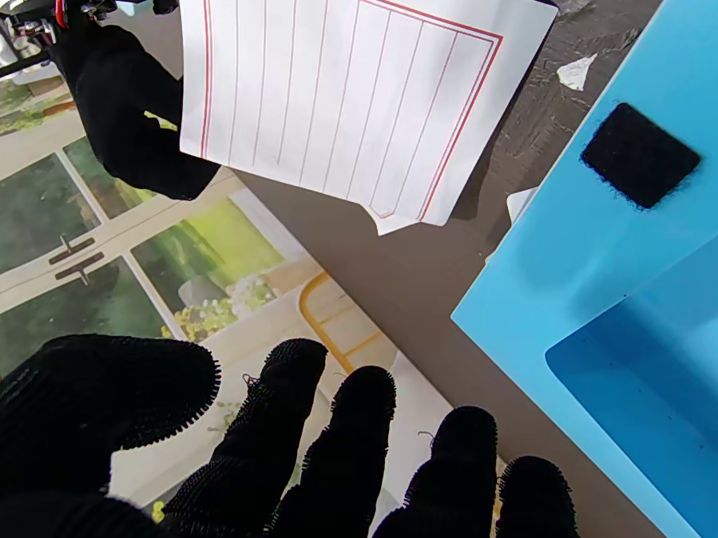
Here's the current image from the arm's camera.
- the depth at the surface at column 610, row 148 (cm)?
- 13.8 cm
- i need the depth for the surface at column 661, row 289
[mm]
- 225 mm
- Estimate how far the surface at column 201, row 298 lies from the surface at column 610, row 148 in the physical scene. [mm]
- 493 mm
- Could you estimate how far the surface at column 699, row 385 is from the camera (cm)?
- 23.9 cm
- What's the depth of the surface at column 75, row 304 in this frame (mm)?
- 514 mm
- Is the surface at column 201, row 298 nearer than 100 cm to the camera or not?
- Yes
